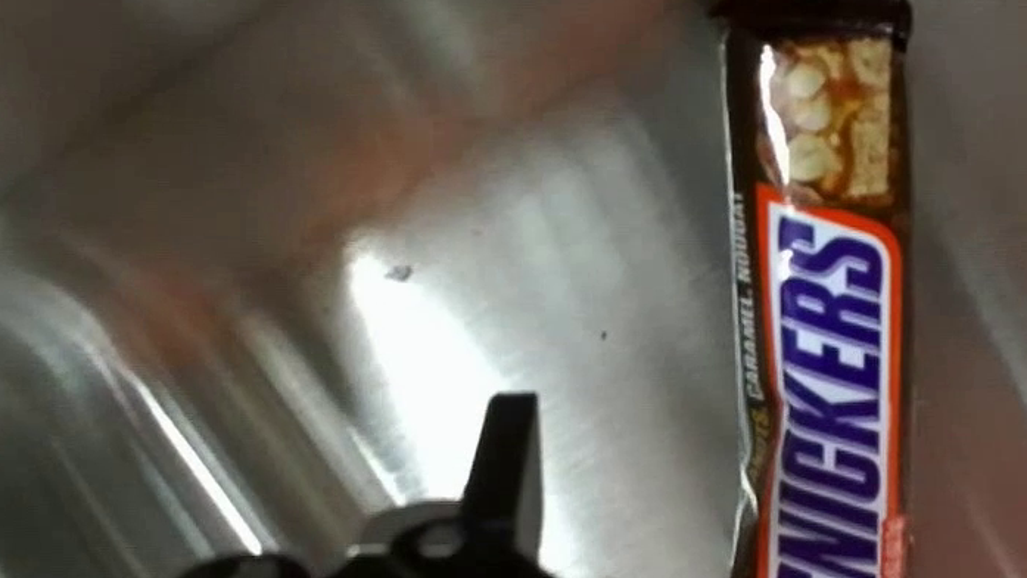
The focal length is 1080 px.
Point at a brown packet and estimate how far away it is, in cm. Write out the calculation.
Pixel: (811, 36)
Edge pixels: (737, 323), (908, 323)
Size in pixels = 908 - 737 = 171 px
Real size ≈ 2.9 cm
Distance from the camera = focal length * real size / size in pixels = 1080 * 2.9 / 171 = 18.3 cm
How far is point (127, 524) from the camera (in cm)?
19.3
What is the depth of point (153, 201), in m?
0.20
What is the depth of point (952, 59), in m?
0.20
